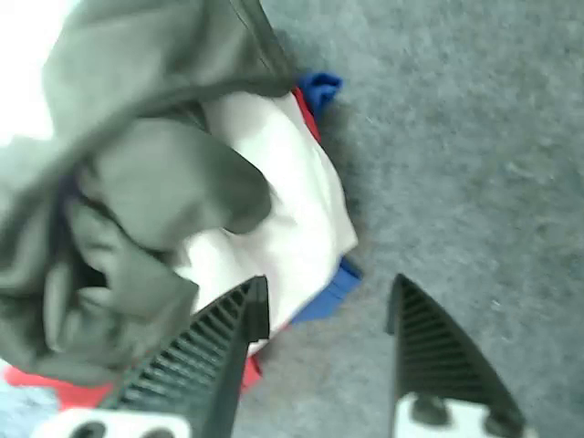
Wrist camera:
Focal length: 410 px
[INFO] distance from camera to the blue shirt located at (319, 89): 24.5 cm
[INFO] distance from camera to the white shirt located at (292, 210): 20.8 cm
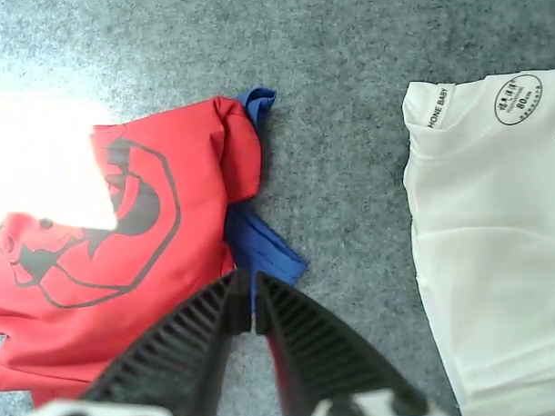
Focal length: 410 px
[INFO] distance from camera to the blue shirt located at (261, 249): 28.9 cm
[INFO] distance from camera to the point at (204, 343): 9.6 cm
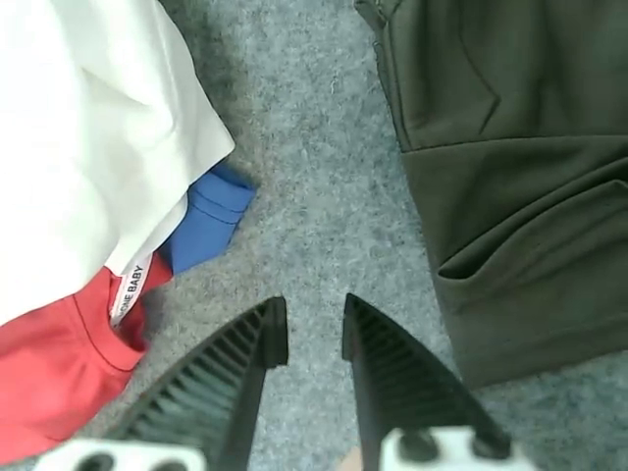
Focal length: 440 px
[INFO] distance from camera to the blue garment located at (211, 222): 19.6 cm
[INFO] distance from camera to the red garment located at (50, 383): 19.8 cm
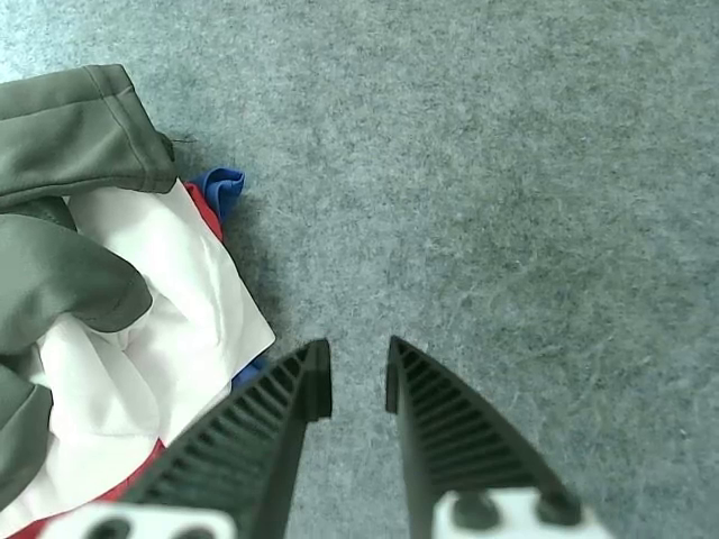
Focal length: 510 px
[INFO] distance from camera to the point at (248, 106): 32.2 cm
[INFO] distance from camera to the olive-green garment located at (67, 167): 22.3 cm
